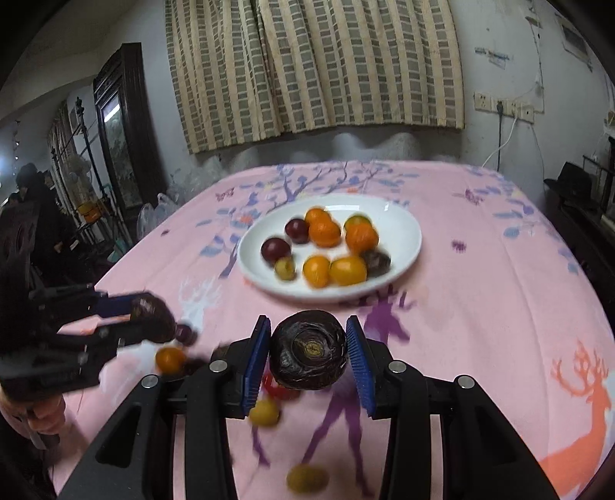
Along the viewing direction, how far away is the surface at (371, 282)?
~22.6 centimeters
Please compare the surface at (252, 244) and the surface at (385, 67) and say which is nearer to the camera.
the surface at (252, 244)
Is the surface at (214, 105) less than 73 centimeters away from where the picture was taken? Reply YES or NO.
NO
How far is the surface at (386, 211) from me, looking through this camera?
~36.2 centimeters
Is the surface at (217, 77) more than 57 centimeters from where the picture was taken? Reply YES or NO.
YES
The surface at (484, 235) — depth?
~29.7 centimeters
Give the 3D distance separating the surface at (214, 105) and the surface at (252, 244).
~107.1 centimeters
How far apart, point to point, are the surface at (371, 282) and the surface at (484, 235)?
~23.6 centimeters
